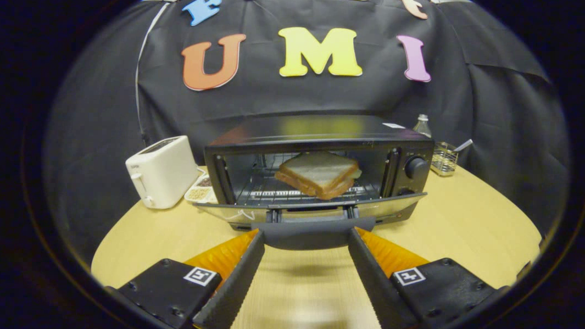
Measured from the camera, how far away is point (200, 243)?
0.264 meters

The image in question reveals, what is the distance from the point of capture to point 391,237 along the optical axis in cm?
24.4

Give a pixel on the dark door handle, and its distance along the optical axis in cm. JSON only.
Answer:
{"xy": [312, 235], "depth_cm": 13.9}

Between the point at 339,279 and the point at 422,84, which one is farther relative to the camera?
the point at 422,84

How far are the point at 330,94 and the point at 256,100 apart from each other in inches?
11.57

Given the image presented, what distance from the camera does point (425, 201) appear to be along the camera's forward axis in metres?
0.311

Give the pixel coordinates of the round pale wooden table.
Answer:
[464,221]

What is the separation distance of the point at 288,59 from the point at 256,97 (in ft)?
0.751

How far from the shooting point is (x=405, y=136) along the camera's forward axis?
0.671 ft

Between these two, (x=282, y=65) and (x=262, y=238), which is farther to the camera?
(x=282, y=65)

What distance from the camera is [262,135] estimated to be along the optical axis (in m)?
0.235

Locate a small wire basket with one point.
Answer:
(443, 159)

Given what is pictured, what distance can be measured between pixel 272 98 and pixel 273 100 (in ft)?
0.035

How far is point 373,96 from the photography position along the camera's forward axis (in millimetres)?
621

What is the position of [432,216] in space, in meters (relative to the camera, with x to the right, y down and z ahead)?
(0.282, 0.125, 0.261)

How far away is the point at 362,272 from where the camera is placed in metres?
0.090

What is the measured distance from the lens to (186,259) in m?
0.216

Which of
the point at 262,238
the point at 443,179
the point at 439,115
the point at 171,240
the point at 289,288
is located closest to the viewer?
the point at 262,238

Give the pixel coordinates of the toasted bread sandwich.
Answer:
[319, 173]

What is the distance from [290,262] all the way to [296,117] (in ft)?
1.093

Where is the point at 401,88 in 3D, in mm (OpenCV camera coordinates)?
(465, -384, 593)

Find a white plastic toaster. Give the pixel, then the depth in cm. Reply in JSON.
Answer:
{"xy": [161, 171], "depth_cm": 33.3}
